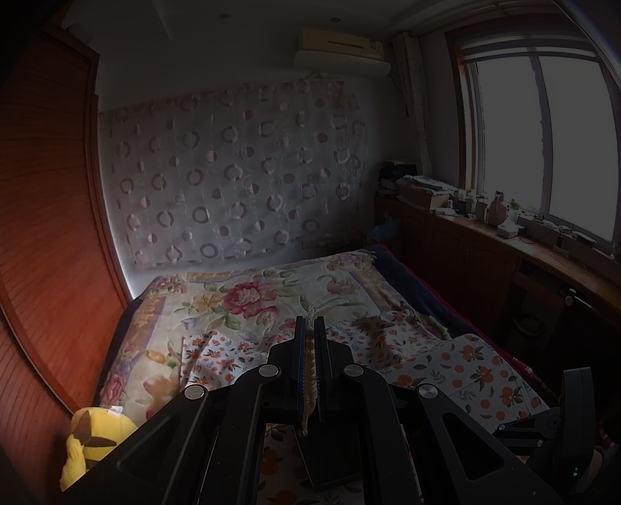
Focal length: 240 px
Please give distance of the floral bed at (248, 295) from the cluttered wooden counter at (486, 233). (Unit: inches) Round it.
about 55 in
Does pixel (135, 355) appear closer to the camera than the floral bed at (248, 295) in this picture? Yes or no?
yes
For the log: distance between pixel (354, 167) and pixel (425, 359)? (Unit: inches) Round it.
about 77 in
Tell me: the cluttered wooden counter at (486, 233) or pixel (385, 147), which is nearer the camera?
the cluttered wooden counter at (486, 233)
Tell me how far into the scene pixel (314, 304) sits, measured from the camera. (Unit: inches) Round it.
about 42 in
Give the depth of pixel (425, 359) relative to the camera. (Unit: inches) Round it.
about 16 in
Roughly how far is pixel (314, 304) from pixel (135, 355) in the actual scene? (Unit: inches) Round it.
about 31 in
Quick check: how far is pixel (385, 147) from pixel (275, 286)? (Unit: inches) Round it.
about 70 in
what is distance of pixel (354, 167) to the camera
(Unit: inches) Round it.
about 80 in
